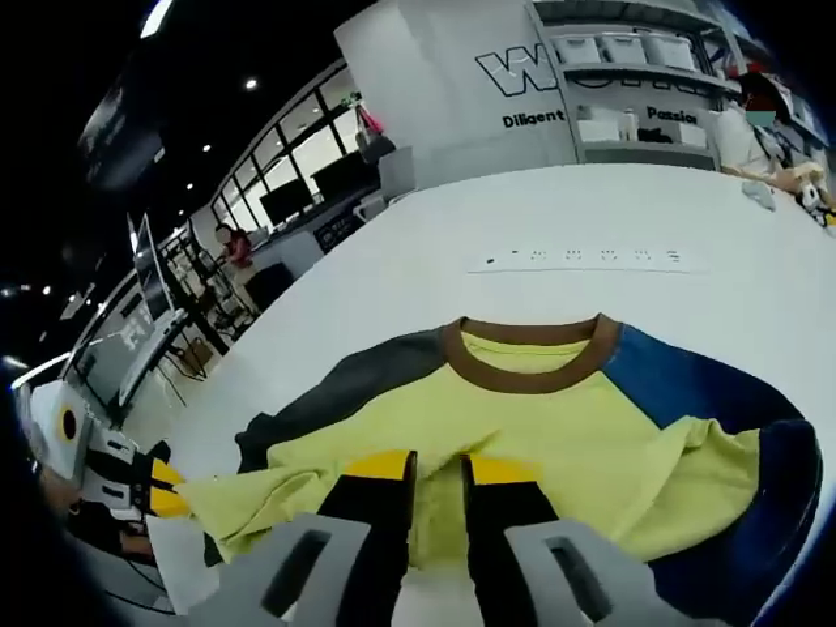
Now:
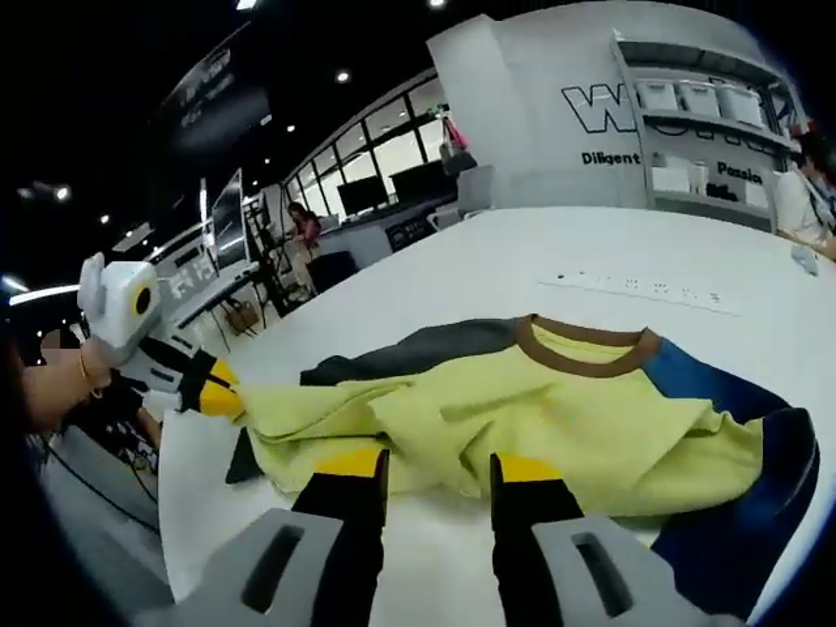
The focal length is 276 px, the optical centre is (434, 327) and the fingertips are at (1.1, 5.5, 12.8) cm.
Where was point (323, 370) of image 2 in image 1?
[252, 436]
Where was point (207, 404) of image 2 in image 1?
[159, 511]
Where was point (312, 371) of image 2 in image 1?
[245, 436]
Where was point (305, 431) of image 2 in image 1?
[250, 524]
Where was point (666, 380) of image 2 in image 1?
[633, 382]
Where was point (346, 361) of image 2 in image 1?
[271, 419]
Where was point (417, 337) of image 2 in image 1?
[338, 372]
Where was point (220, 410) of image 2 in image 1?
[173, 513]
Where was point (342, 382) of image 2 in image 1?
[273, 446]
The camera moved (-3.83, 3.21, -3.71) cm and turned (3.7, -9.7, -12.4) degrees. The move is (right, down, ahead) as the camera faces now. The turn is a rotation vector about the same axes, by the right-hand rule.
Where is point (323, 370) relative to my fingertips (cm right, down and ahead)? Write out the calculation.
In image 1: (252, 436)
Lens distortion: too large to triangulate
Depth ≈ 25.6 cm
Right of the camera ≈ -11.1 cm
Down from the camera ≈ 4.3 cm
From the fingertips = (right, down, depth) − fingertips = (-11.1, 4.3, 25.6) − (1.1, 5.5, 12.8) = (-12.2, -1.2, 12.8) cm
Between the fingers? no
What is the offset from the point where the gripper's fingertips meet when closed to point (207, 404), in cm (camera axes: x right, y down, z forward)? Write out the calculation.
In image 1: (159, 511)
Lens distortion: too large to triangulate
Depth ≈ 15.9 cm
Right of the camera ≈ -18.4 cm
Down from the camera ≈ 6.2 cm
From the fingertips = (right, down, depth) − fingertips = (-18.4, 6.2, 15.9) − (1.1, 5.5, 12.8) = (-19.5, 0.7, 3.1) cm
Between the fingers? no
